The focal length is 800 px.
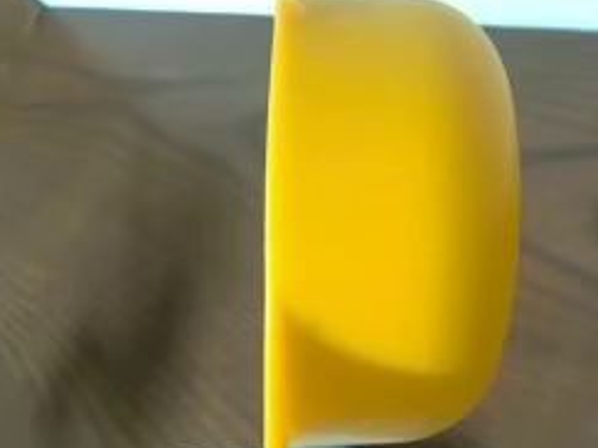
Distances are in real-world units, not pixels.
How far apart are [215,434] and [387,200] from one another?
0.394 metres

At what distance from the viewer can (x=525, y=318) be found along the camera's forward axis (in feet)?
1.263

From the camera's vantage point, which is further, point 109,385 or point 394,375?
point 109,385

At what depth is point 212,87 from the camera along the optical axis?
0.672 meters

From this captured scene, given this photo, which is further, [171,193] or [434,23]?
[171,193]

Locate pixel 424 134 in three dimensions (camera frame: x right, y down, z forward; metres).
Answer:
(0.014, -0.010, 0.094)

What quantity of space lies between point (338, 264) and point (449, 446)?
0.306 metres

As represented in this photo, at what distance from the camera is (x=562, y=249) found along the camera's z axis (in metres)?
0.395

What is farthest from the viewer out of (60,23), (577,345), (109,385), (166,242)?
(60,23)

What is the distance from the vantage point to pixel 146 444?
0.487 metres

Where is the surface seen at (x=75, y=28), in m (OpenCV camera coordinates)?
(-0.257, -0.222, 0.926)

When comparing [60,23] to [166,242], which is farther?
[60,23]

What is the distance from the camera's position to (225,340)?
49.6 cm

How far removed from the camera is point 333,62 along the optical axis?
9.6 centimetres

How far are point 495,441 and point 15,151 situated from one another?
0.643 m

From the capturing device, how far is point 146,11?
0.836 meters

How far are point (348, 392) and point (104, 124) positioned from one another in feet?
2.289

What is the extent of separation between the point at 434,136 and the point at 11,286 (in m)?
0.661

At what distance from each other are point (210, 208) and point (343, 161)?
497mm

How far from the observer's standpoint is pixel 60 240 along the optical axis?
0.688 meters

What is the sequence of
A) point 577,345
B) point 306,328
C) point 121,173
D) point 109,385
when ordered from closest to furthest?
point 306,328 < point 577,345 < point 109,385 < point 121,173

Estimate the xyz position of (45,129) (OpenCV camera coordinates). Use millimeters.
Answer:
(-262, -97, 824)

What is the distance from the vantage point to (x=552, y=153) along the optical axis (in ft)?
1.415
